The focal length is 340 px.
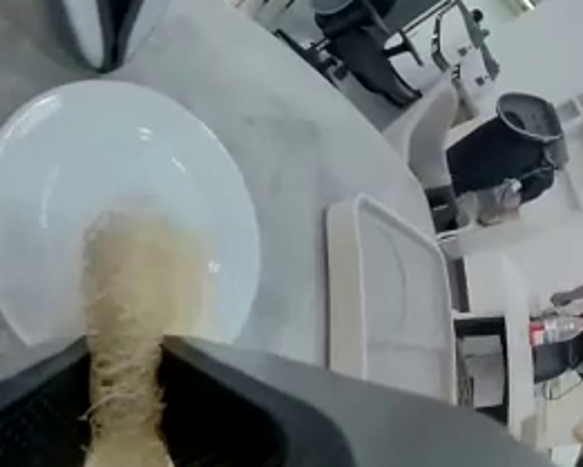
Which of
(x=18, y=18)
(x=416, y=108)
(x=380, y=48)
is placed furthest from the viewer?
(x=380, y=48)

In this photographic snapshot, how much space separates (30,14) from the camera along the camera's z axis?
12.4 centimetres

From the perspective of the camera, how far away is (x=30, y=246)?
107mm

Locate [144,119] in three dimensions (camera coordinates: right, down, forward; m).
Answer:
(-0.078, -0.063, 0.167)

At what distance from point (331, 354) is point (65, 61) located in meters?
0.26

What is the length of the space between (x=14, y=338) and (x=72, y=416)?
55mm

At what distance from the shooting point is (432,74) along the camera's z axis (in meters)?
3.29

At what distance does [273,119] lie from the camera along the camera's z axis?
0.28m

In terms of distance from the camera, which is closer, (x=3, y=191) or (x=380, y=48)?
(x=3, y=191)

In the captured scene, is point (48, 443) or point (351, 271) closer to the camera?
point (48, 443)

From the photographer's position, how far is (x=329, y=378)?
8.3 cm

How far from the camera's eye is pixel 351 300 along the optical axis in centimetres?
26.0

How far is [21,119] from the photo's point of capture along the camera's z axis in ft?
0.36

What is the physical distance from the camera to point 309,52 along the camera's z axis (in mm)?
2030

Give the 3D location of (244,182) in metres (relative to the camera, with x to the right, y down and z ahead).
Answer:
(-0.031, -0.034, 0.232)

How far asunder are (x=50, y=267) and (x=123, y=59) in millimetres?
115

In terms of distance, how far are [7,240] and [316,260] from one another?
0.22 m

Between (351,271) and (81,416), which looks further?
(351,271)

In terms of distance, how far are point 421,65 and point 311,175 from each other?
82.84 inches

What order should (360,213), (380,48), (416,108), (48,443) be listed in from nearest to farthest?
(48,443), (360,213), (416,108), (380,48)

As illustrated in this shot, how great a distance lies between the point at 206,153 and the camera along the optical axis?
0.657 feet

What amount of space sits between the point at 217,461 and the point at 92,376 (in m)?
0.04

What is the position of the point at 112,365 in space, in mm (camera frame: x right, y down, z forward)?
(-45, 39, 84)
